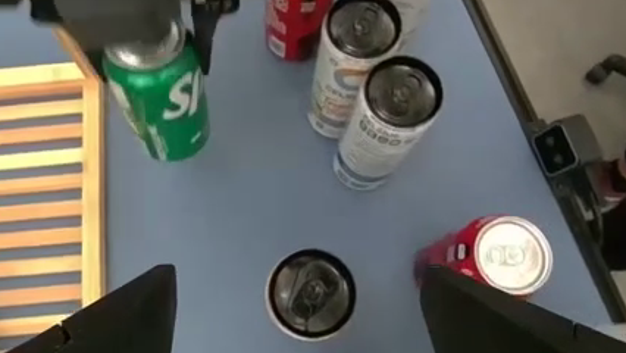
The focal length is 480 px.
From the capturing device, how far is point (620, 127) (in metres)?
1.44

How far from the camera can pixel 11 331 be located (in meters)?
0.40

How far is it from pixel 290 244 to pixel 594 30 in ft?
4.73

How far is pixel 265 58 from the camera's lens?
51.2 cm

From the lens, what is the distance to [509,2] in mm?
1516

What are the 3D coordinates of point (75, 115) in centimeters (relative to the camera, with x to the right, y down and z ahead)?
(-24.5, -6.3, 46.9)

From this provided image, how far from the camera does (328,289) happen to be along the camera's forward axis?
0.30 metres

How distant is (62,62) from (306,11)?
265 millimetres

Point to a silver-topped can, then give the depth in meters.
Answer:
[312,294], 0.296 meters

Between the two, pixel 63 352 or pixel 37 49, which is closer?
pixel 63 352

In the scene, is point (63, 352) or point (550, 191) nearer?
point (63, 352)

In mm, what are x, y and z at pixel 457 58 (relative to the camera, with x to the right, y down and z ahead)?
(152, -125, 538)

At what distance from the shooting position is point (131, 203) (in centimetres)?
44.8

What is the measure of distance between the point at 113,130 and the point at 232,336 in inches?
9.36

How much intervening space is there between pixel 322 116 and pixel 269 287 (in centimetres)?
20.4

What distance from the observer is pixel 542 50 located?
148.1 cm

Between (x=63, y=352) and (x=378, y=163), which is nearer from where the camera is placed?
(x=63, y=352)

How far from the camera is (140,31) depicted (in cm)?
22.4
